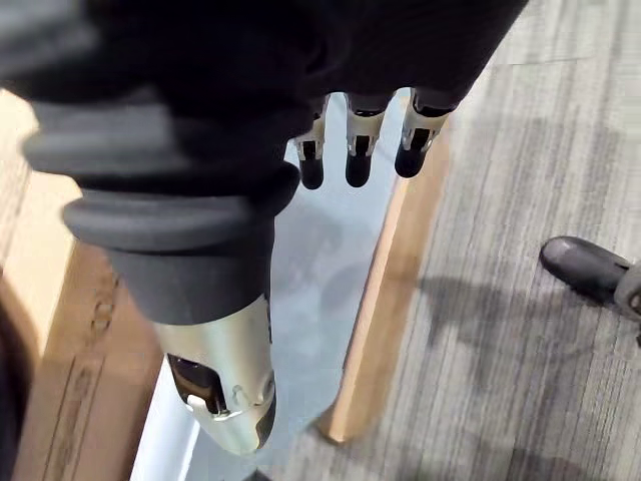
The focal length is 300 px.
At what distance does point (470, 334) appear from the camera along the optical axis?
547 mm

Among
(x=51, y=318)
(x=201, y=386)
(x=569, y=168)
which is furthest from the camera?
(x=569, y=168)

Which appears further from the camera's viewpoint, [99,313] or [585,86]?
[585,86]

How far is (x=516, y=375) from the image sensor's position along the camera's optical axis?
1.667 feet

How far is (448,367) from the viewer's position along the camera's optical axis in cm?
55.5

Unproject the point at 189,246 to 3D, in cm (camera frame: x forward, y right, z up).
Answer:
(5.7, -2.3, 0.1)

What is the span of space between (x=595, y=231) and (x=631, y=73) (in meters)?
0.279

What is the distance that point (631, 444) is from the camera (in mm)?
429

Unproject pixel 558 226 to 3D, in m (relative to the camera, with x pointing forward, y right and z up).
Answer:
(0.511, 0.414, 0.041)

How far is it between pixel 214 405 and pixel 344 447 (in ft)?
2.133

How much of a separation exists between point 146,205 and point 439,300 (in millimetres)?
600

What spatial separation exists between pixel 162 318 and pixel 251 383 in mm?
34

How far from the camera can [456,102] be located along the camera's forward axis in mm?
116

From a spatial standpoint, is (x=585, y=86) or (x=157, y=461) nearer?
(x=157, y=461)

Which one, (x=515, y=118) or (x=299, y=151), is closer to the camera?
(x=299, y=151)

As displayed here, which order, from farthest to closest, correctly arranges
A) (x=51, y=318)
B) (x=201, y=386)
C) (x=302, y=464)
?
(x=302, y=464) > (x=51, y=318) > (x=201, y=386)

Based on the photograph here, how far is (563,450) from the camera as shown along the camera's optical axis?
1.528 ft

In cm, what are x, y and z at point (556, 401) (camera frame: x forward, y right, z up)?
(48.0, 38.8, -23.9)

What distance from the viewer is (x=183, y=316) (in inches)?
2.64

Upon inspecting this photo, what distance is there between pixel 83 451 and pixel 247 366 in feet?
0.562

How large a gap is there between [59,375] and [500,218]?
62.8 centimetres

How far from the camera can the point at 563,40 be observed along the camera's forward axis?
1.810 ft

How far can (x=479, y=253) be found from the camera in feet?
1.835
